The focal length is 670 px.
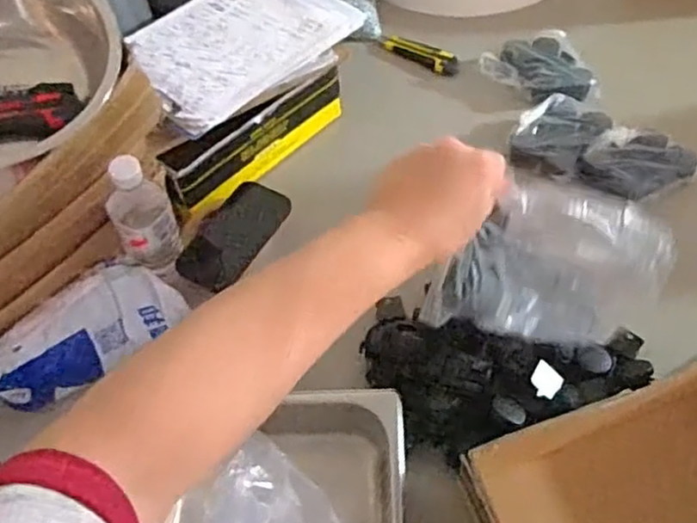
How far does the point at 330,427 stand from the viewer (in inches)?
28.01

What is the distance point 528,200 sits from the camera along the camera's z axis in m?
0.488

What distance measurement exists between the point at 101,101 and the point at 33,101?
3.42 inches

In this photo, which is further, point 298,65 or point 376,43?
point 376,43

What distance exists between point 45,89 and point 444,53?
642 millimetres

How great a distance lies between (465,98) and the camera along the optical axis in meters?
1.048

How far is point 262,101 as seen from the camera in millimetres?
890

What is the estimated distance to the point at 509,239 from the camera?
0.498 m

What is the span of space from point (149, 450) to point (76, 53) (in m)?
0.505

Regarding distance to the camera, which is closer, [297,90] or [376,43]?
[297,90]

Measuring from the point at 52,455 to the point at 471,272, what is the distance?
0.305 m

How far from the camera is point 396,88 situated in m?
1.084

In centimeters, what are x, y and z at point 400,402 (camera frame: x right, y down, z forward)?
(5.3, 14.5, 68.4)

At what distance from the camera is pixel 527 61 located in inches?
40.74

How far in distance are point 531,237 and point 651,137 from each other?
52.2 centimetres

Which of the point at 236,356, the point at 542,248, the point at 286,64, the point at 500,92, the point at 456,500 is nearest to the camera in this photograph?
the point at 236,356

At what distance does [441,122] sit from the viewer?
1048 mm

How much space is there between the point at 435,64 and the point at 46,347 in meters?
0.716

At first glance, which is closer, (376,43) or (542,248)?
(542,248)

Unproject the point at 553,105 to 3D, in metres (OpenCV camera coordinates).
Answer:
(0.299, -0.228, 0.970)

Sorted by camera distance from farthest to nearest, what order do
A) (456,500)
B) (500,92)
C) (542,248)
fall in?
(500,92)
(456,500)
(542,248)

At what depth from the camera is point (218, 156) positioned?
87.4 centimetres

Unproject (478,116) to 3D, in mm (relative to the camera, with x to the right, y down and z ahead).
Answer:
(202, -224, 1030)
